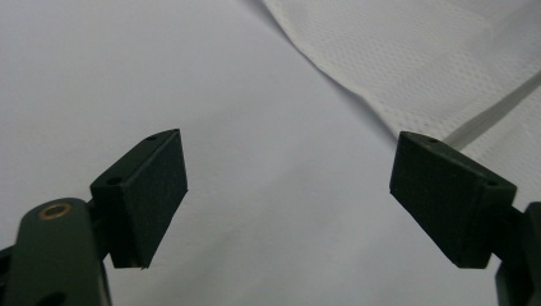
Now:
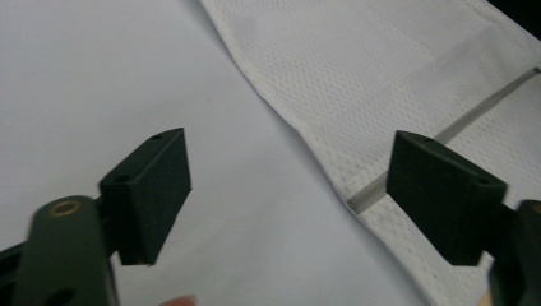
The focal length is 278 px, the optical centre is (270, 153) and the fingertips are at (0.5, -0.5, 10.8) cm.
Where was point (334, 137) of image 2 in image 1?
[398, 101]
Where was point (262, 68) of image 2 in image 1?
[318, 46]
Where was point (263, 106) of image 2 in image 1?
[324, 80]
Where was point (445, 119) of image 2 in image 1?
[512, 81]
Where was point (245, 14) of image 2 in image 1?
[297, 1]
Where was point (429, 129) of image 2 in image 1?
[495, 92]
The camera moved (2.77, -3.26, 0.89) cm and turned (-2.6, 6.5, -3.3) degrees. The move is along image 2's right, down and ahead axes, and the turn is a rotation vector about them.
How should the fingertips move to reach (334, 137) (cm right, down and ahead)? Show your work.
In image 1: (398, 101)
Lens distortion: small
With the camera's turn undone = (398, 101) rotated by (2.6, -6.5, 3.3) degrees = (365, 97)
Parallax in y = 97 − 137 = -40 px
Pixels from centre = 97 − 153 = -56 px
Depth = (focal length × move down − pixels from centre × move ahead) / parallax = (278 × (-3.26) − (-56) × 0.89) / (-40) = (-906.28 − (-49.84)) / (-40) = -856.44 / (-40) = 21.4 cm
Right of the camera = (x − centre x) × depth / focal length = (334 − 270) × 21.4 / 278 = 4.9 cm
Down from the camera = (y − centre y) × depth / focal length = (137 − 153) × 21.4 / 278 = -1.2 cm
Offset = (right, down, depth) − fingertips = (4.9, -1.2, 21.4) − (0.5, -0.5, 10.8) = (4.4, -0.7, 10.6) cm
Would closing now pinch that exact spot? no
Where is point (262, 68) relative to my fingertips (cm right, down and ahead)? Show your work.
In image 1: (318, 46)
Lens distortion: small
With the camera's turn undone = (318, 46) rotated by (2.6, -6.5, 3.3) degrees = (293, 35)
Parallax in y = 35 − 68 = -33 px
Pixels from centre = 35 − 153 = -118 px
Depth = (focal length × move down − pixels from centre × move ahead) / parallax = (278 × (-3.26) − (-118) × 0.89) / (-33) = (-906.28 − (-105.02)) / (-33) = -801.26 / (-33) = 24.3 cm
Right of the camera = (x − centre x) × depth / focal length = (262 − 270) × 24.3 / 278 = -0.7 cm
Down from the camera = (y − centre y) × depth / focal length = (68 − 153) × 24.3 / 278 = -7.4 cm
Offset = (right, down, depth) − fingertips = (-0.7, -7.4, 24.3) − (0.5, -0.5, 10.8) = (-1.2, -6.9, 13.5) cm
Would closing now pinch that exact spot? no
